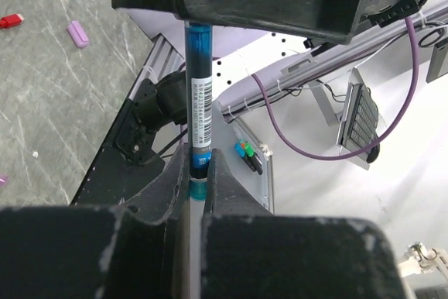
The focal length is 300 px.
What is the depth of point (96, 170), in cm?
45.1
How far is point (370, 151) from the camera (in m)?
0.892
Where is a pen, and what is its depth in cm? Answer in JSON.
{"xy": [199, 85], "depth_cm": 10.7}
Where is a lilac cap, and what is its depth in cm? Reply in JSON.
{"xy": [77, 33], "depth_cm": 52.2}
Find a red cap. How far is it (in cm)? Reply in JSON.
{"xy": [8, 21], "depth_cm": 42.2}
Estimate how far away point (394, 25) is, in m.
0.690
